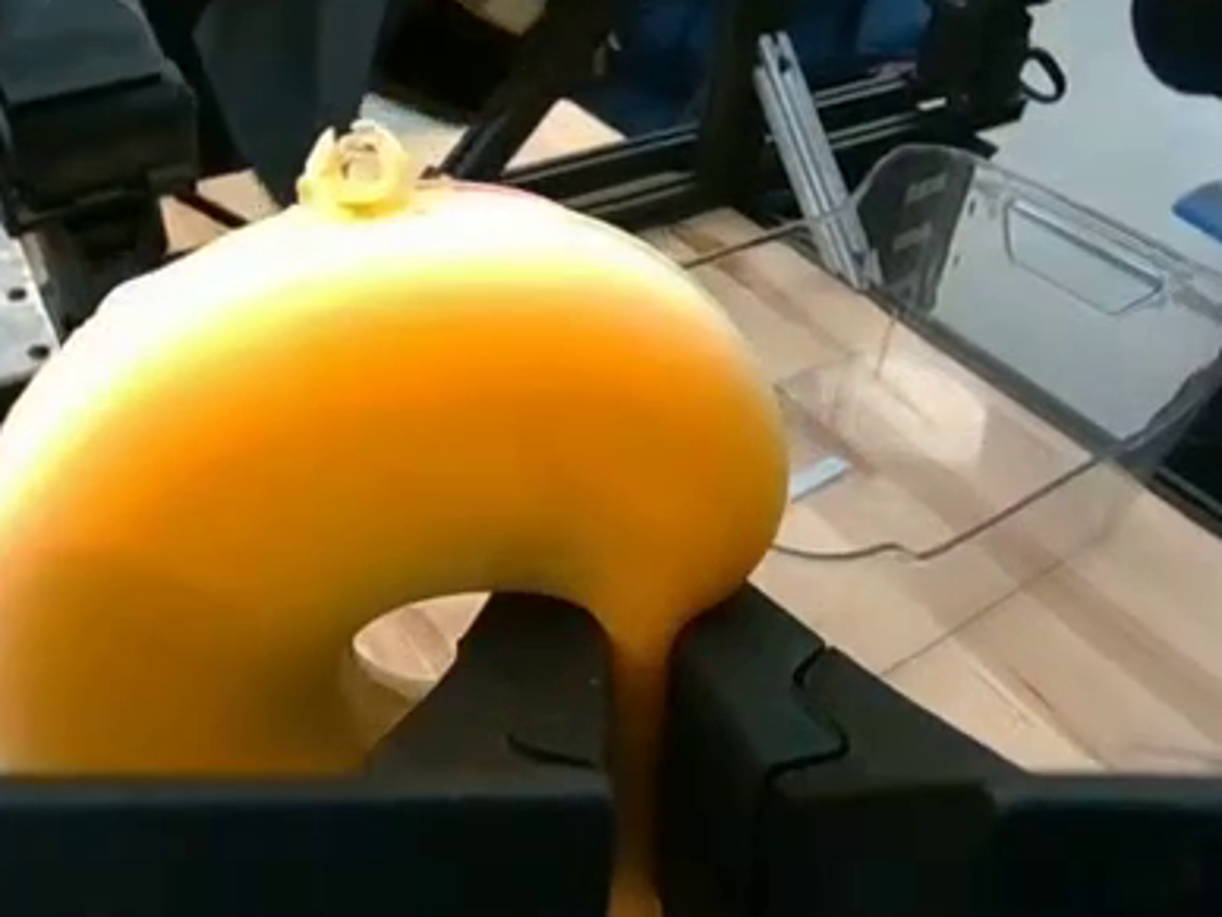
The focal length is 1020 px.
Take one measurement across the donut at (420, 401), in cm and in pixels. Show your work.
Physical size ≈ 5.5 cm
Edges: (25, 395), (694, 617)
Size in the image = √((694 − 25)² + (617 − 395)²) = 705 px
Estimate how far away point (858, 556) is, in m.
0.416
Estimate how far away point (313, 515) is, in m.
0.072
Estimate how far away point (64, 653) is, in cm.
7.4
